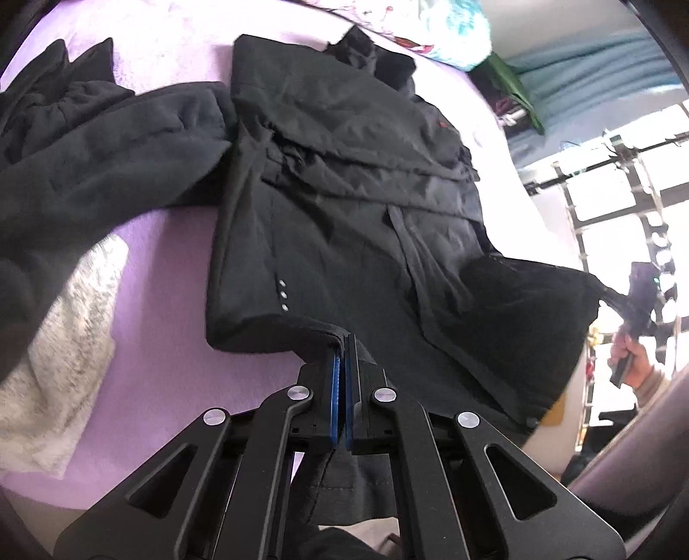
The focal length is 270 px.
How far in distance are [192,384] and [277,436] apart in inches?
8.97

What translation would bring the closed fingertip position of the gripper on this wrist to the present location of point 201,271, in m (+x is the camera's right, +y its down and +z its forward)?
(-0.145, -0.044, 0.122)

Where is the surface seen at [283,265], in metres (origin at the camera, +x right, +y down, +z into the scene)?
(-0.066, -0.017, 0.304)

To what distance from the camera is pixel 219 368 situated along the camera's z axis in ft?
0.81

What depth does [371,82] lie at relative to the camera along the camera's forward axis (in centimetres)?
41.3

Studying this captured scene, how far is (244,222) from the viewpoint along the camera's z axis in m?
0.24

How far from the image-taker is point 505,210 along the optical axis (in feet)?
2.08

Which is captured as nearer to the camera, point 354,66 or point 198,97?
point 198,97

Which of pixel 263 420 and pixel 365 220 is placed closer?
pixel 263 420

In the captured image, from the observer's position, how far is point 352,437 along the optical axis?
64mm

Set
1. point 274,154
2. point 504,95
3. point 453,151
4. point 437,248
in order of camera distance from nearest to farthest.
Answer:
point 274,154
point 437,248
point 453,151
point 504,95

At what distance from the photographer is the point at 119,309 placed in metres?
0.20

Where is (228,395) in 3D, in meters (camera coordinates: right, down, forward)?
(-0.118, 0.121, 0.244)

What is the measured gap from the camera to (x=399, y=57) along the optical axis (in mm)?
451

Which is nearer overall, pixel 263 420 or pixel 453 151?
pixel 263 420

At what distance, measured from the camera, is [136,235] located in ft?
0.70

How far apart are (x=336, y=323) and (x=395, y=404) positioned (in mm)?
252

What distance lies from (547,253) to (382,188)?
70.0 centimetres

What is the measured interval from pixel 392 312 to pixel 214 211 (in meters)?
0.26

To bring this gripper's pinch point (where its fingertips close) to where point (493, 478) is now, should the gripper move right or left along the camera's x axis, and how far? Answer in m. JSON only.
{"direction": "right", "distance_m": 0.035}

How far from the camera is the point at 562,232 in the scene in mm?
957

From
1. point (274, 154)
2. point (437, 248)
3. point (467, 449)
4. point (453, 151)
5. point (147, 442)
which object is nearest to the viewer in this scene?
point (467, 449)

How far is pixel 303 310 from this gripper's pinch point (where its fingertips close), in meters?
0.18

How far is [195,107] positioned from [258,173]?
108mm

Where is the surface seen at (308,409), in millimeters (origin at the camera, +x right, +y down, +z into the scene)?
(-9, 39, 73)

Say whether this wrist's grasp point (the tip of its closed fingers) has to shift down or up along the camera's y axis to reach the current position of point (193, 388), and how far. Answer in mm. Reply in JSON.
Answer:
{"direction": "down", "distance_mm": 77}

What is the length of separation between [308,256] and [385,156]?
224 millimetres
